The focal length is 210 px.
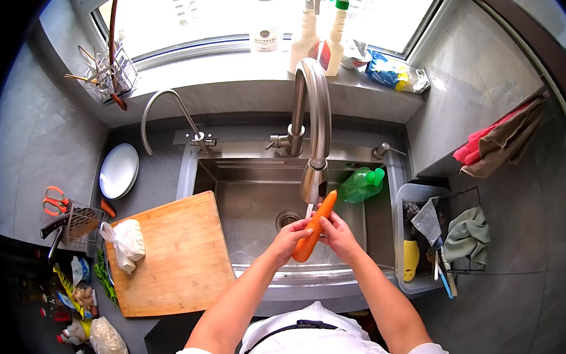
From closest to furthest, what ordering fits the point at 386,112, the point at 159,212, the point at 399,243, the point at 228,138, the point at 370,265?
1. the point at 370,265
2. the point at 399,243
3. the point at 159,212
4. the point at 386,112
5. the point at 228,138

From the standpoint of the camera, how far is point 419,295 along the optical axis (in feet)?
1.53

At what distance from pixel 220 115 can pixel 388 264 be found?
742mm

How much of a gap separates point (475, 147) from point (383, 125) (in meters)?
0.38

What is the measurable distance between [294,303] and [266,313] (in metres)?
0.09

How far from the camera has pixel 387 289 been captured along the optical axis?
12.96 inches

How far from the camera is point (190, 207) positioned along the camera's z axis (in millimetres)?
563

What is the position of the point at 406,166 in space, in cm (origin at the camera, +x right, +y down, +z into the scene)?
(43.2, -4.3, 63.7)

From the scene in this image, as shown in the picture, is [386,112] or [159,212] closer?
[159,212]

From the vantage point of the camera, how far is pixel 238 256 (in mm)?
744

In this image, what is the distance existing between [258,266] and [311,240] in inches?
6.01

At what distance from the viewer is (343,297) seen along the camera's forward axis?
1.653ft

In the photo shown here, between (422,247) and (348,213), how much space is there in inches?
20.69

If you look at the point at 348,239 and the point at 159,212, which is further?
the point at 159,212

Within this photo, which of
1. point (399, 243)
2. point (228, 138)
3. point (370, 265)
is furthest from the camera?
point (228, 138)

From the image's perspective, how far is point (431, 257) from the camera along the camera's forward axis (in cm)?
47.2

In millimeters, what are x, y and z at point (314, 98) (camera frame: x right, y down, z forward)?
(38, -100, 250)

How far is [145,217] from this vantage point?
1.792ft

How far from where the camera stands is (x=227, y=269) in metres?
0.51

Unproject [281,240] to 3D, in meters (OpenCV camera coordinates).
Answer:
(-0.004, 0.137, 0.434)

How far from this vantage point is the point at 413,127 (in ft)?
2.01

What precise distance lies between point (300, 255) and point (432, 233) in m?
0.38
